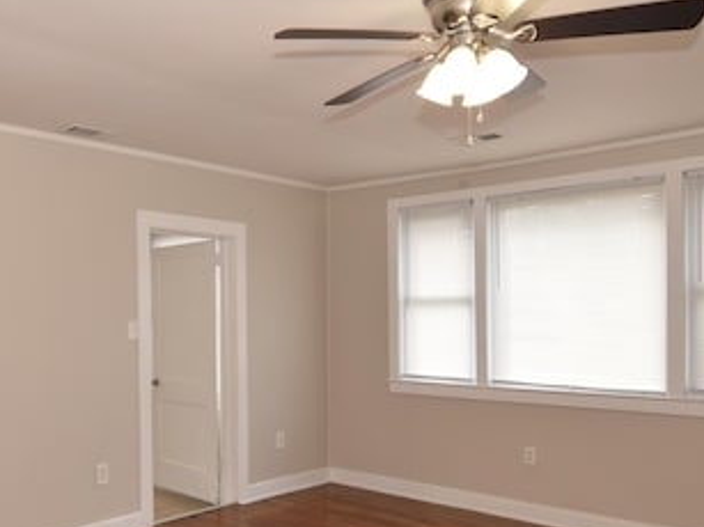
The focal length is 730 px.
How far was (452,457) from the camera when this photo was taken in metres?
5.48

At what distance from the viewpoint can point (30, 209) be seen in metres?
3.96

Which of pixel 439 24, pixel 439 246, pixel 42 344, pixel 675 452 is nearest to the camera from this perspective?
pixel 439 24

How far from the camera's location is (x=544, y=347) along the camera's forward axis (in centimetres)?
524

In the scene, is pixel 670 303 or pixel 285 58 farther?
pixel 670 303

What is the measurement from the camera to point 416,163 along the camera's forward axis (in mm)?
5374

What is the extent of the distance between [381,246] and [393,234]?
5.2 inches

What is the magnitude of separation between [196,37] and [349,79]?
2.71 feet

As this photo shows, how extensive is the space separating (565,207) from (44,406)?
141 inches

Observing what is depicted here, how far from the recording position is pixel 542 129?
455cm

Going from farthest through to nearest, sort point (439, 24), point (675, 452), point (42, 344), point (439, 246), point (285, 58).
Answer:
point (439, 246) > point (675, 452) > point (42, 344) > point (285, 58) > point (439, 24)

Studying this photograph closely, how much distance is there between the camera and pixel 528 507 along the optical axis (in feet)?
16.9

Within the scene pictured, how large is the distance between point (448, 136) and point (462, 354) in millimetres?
1724

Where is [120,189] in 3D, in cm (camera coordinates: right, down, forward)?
(-147, -48, 448)

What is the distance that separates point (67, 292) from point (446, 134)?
7.92 feet

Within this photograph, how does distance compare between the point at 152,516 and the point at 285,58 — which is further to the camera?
the point at 152,516

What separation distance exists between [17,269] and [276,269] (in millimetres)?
2213

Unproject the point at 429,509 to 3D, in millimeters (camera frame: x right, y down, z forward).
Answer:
(535, 1767, 5291)

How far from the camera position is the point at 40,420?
12.8 feet

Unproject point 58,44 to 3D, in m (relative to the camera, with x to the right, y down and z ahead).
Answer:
(-1.14, -0.86, 2.75)

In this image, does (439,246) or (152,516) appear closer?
(152,516)

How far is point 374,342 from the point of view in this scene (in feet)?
19.4

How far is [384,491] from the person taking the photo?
5.74m
